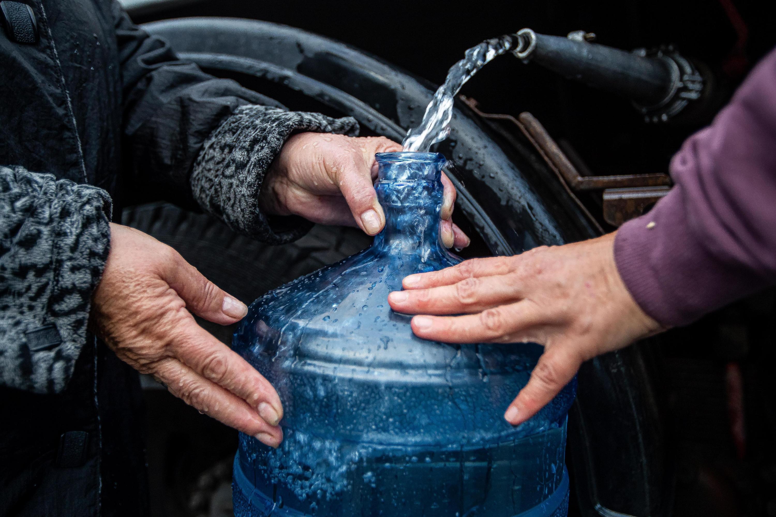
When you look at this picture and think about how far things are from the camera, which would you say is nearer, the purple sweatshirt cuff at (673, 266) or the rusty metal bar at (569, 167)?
the purple sweatshirt cuff
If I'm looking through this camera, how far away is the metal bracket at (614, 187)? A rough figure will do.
0.68 m
